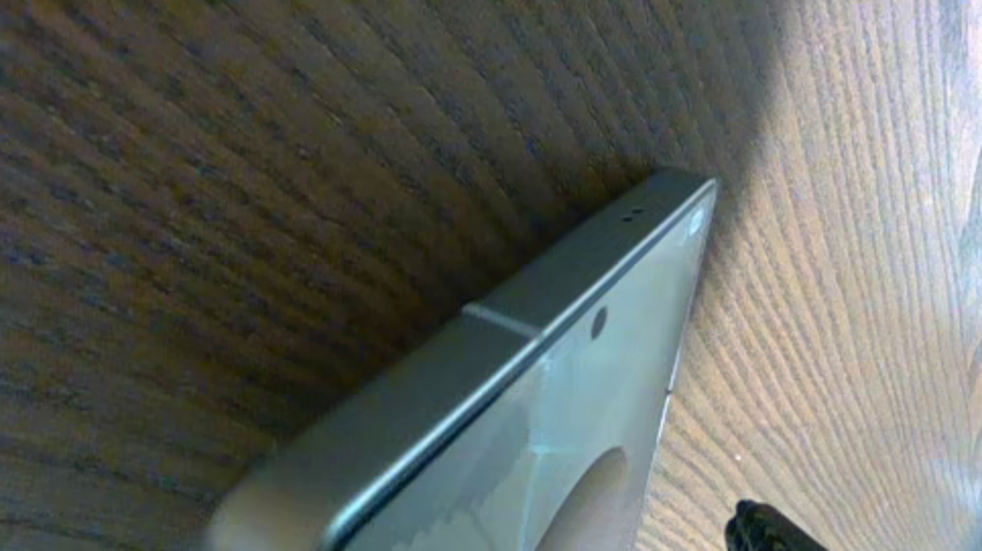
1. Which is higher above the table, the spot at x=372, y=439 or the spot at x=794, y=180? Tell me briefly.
Of the spot at x=372, y=439 and the spot at x=794, y=180, the spot at x=372, y=439 is higher.
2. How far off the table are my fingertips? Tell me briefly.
The fingertips are 1.7 cm off the table.
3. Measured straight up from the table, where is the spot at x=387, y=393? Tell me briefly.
The spot at x=387, y=393 is 1.9 cm above the table.
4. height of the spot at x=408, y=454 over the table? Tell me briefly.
Measured up from the table, the spot at x=408, y=454 is at 2.7 cm.
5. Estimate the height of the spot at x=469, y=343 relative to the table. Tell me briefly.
Relative to the table, the height of the spot at x=469, y=343 is 1.7 cm.
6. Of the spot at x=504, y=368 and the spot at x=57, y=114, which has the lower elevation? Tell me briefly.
Of the spot at x=504, y=368 and the spot at x=57, y=114, the spot at x=57, y=114 is lower.
